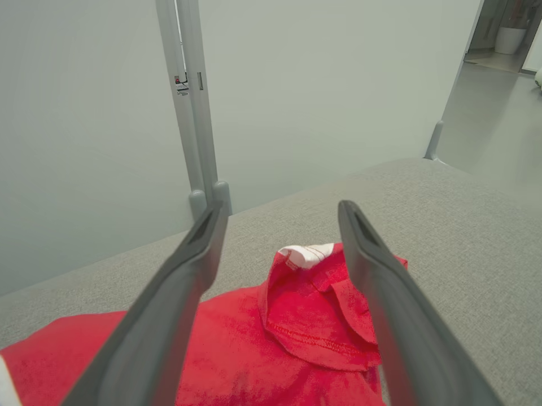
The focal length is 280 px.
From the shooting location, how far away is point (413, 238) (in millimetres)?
336

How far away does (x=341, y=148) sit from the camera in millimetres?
817

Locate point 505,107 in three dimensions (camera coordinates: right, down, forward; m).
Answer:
(1.852, -0.755, 2.060)

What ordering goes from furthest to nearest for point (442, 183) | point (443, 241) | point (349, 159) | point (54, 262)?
point (349, 159)
point (54, 262)
point (442, 183)
point (443, 241)

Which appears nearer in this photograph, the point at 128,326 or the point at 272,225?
the point at 128,326

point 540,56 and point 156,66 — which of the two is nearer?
point 156,66

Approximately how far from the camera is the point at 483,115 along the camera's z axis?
6.341 ft

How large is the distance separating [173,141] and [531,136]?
214.1 cm

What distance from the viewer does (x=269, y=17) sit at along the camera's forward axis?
516mm

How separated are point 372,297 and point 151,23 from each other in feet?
1.693

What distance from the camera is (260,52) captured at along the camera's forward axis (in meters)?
0.544

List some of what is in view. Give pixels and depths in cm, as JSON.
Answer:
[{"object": "garment", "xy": [302, 315], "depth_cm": 20.3}, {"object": "grey post", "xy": [192, 95], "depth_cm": 52.1}]

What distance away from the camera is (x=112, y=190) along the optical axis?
1.738ft

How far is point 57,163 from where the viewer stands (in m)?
0.456

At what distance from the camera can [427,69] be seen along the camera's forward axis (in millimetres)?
830

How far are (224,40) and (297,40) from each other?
0.164m

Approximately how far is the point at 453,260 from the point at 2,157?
2.128 ft

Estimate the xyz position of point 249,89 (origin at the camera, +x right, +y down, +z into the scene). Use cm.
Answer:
(-4.7, -24.3, 57.6)
